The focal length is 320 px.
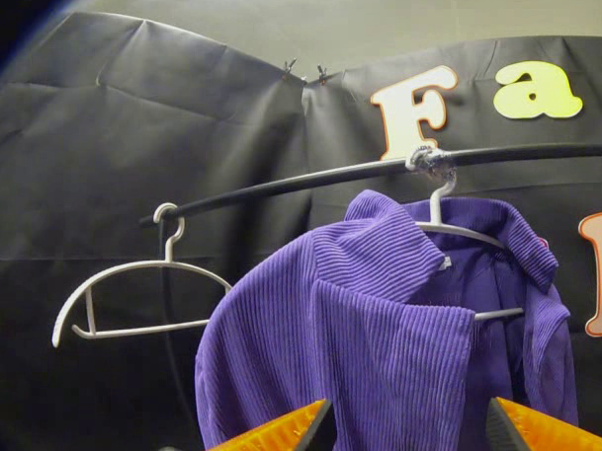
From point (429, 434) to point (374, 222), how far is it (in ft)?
0.565

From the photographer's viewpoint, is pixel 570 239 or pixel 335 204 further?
pixel 335 204

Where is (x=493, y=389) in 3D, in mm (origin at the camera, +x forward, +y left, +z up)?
(230, -179, -187)

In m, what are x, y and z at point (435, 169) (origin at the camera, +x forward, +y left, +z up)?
(0.280, -0.125, 0.064)

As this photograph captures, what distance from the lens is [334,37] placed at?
115.1 cm

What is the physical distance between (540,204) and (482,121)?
0.299m

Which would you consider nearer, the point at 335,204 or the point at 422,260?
the point at 422,260

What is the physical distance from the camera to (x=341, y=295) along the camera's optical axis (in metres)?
0.194

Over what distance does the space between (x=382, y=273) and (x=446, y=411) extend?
0.343 ft

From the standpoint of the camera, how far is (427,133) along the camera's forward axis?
2.484 ft

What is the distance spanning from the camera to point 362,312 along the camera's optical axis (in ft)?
0.605

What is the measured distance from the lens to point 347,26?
1117 millimetres

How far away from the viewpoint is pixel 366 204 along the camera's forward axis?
0.253 m

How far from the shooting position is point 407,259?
0.193 metres

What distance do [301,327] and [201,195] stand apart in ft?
1.863

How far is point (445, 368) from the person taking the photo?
0.452 ft

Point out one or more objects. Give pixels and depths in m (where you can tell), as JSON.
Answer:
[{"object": "purple corduroy shirt", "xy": [372, 342], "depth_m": 0.175}, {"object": "empty white hanger", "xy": [134, 293]}, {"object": "black rail", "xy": [569, 153], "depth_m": 0.221}]
